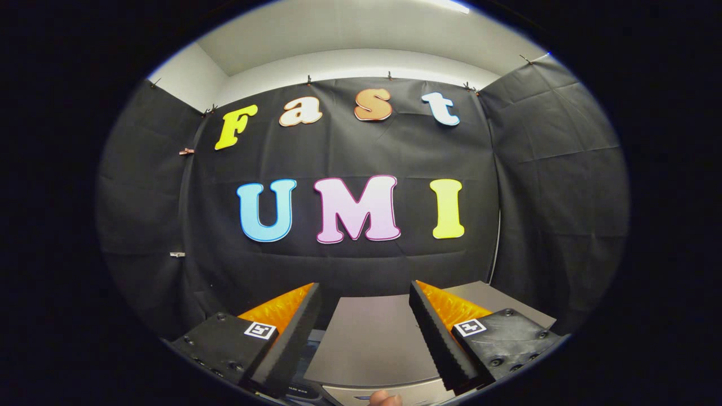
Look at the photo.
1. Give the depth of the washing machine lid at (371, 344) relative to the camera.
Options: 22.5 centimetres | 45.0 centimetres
22.5 centimetres
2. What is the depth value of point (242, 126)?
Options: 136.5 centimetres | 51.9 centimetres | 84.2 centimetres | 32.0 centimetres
84.2 centimetres
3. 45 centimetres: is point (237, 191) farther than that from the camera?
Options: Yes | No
Yes
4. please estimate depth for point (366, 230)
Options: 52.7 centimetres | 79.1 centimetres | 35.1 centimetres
79.1 centimetres
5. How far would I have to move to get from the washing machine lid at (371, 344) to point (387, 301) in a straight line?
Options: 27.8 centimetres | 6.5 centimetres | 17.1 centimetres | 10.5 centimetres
17.1 centimetres
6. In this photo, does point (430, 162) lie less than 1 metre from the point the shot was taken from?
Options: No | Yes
Yes
